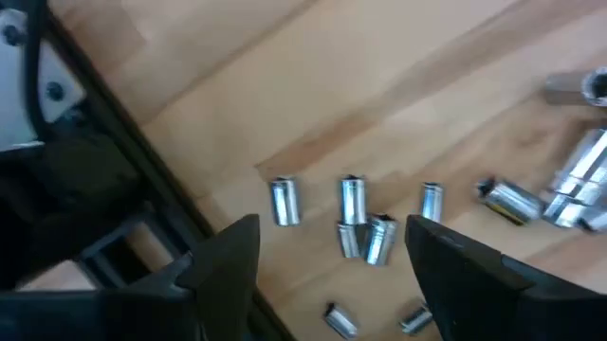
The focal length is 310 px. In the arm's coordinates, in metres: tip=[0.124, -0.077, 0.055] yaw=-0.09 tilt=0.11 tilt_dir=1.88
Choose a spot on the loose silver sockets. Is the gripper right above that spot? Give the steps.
Loose silver sockets: at (356, 215)
Where the gripper would land: (329, 176)
Error right in the image ≈ 0.015 m
Error up in the image ≈ -0.021 m
Image right, in the arm's axes = (cos(yaw), sin(yaw)) = (cos(-0.09), sin(-0.09)) = (0.996, -0.090)
Image up, in the arm's axes = (-sin(yaw), cos(yaw)) = (0.090, 0.996)
Move = error right · image right + error up · image up = 0.015 · (0.996, -0.090) + (-0.021) · (0.090, 0.996) = (0.013, -0.022) m
Target = tip + move = (0.124, -0.077) + (0.013, -0.022) = (0.137, -0.099) m
Length of the move = √(0.013² + (-0.022)²) = 0.026 m
Lined up (within 0.02 m)? 0.026 ≥ 0.02, so no
